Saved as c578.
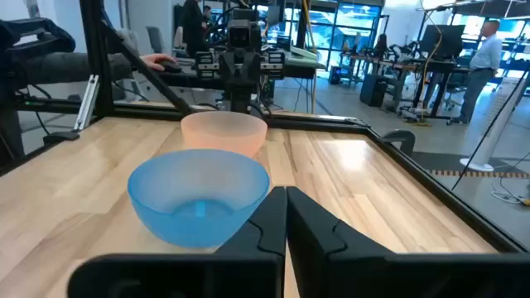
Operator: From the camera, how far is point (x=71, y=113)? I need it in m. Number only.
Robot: 0.704
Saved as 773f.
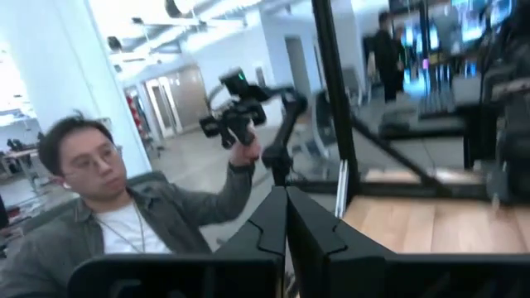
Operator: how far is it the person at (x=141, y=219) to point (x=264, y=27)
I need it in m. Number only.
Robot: 4.523
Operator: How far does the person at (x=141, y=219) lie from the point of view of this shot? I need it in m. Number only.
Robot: 0.812
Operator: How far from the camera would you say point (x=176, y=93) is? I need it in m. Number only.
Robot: 5.148
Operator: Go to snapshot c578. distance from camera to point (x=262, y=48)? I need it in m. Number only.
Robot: 0.578
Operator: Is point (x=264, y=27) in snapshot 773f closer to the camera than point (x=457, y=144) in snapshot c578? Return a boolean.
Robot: false
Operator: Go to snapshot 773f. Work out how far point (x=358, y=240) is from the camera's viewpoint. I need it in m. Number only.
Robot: 0.064
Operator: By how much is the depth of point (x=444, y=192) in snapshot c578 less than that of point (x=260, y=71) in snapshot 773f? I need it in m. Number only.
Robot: 4.460
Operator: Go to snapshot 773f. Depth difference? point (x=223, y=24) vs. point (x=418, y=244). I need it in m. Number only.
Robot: 4.257
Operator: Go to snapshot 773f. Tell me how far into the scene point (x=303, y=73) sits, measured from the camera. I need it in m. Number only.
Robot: 5.018
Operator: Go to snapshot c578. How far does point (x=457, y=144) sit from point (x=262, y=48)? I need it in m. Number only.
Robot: 3.792
